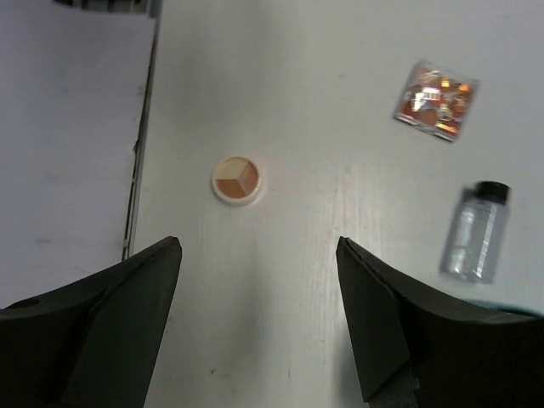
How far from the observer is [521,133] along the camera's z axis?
1.109 ft

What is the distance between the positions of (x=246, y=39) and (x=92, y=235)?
0.857ft

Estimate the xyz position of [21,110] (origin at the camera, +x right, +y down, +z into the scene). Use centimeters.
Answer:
(-26.5, -10.4, 34.8)

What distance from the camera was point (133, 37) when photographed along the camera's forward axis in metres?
0.362

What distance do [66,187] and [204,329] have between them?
0.198m

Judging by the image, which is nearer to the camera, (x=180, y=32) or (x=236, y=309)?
(x=236, y=309)

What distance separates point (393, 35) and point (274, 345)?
0.346m

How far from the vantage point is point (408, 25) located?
36.3 centimetres

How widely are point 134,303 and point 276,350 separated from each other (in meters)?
0.231

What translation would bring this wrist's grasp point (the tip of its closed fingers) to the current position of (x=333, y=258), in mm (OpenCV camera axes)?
(65, 31, 169)

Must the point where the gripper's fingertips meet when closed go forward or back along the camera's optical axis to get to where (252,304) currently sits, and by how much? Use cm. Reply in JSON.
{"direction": "forward", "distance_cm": 16.3}

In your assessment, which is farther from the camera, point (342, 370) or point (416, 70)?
point (416, 70)

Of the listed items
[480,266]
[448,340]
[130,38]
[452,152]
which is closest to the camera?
[448,340]

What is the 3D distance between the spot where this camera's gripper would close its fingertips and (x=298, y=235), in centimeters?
17.7

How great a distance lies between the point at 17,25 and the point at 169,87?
0.188 m

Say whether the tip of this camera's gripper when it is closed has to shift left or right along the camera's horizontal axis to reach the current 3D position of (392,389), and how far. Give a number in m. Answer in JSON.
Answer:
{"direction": "right", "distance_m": 0.037}

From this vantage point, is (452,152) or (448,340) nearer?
(448,340)

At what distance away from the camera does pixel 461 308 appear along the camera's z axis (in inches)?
2.98

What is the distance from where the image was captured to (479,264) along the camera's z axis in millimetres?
286

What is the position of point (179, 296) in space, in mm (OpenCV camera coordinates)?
(-88, 83, 315)

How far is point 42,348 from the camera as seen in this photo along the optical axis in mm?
61

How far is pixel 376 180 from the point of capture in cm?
33.2

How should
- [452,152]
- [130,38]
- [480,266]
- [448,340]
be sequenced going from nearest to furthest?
[448,340] < [480,266] < [452,152] < [130,38]

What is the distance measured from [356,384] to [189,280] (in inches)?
7.10

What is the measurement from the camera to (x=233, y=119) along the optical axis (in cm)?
34.7

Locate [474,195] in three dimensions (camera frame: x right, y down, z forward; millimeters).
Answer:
(189, -12, 309)

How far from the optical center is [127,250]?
1.059 ft
